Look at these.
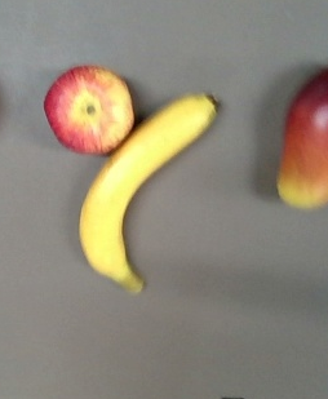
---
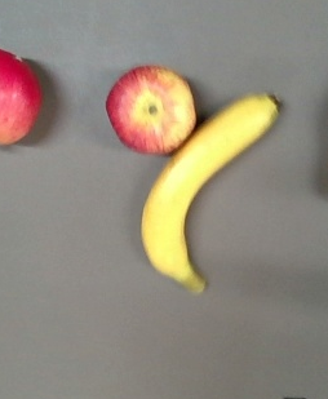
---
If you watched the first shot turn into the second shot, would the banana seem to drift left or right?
right

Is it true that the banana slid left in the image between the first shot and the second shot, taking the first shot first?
no

